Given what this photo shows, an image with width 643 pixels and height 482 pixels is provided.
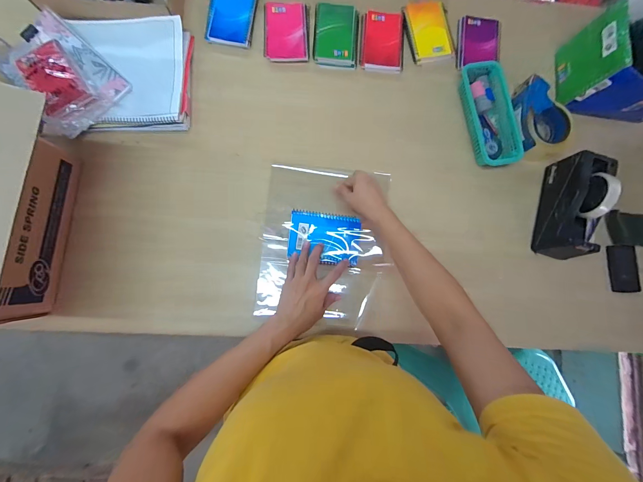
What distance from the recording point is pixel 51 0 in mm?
588

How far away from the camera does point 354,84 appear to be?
66.6 cm

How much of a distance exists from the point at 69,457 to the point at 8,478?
0.289m

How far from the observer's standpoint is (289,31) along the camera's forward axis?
64.0cm

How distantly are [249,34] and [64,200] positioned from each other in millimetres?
515

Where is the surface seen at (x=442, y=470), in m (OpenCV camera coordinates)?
(0.081, 0.154, 0.192)

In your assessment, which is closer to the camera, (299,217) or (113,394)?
(299,217)

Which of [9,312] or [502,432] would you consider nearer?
[502,432]

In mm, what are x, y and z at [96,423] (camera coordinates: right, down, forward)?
(-1257, 1018, 1595)

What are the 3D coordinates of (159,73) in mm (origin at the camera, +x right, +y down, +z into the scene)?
(-336, -348, 593)

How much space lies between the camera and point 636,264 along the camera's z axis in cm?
66.0

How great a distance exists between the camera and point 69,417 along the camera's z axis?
1.589 meters

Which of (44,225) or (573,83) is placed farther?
(573,83)

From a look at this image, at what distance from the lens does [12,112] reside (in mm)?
327

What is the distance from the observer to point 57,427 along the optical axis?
1.581m

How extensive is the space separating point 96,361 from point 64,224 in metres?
1.480

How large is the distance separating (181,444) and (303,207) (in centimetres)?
44.1

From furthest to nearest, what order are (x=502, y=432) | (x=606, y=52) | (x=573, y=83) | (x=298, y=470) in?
(x=573, y=83)
(x=606, y=52)
(x=502, y=432)
(x=298, y=470)

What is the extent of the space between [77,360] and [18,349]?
10.91 inches

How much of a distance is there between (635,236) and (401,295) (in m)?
0.571

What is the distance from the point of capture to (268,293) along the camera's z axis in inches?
22.75

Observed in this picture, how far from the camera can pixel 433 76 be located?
2.231 ft

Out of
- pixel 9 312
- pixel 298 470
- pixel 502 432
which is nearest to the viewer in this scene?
pixel 298 470
